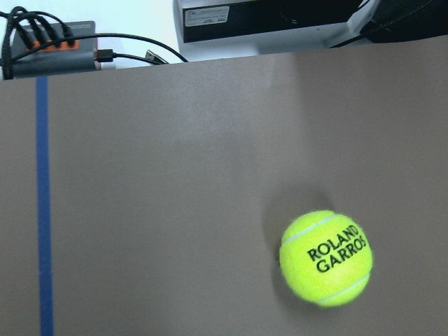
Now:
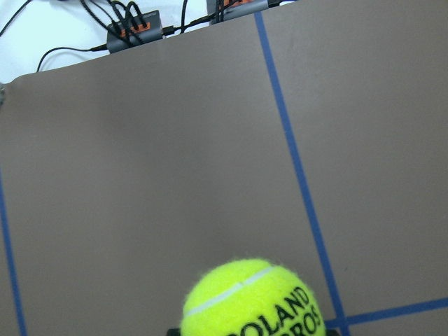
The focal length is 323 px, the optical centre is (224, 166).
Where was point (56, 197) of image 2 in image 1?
out of view
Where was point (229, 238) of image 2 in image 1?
out of view
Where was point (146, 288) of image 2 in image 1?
out of view
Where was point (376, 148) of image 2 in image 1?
[182, 299]
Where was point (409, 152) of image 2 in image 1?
[225, 310]
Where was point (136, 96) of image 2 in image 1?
out of view
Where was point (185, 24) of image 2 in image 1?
out of view
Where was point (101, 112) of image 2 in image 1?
out of view
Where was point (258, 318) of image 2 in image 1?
moved
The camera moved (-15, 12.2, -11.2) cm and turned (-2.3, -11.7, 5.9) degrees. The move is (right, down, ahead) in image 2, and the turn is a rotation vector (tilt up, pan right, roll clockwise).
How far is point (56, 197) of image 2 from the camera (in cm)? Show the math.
In image 1: out of view, so can't triangulate
Depth ≈ 42.4 cm
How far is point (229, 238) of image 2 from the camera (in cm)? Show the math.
In image 1: out of view, so can't triangulate
Depth ≈ 39.2 cm
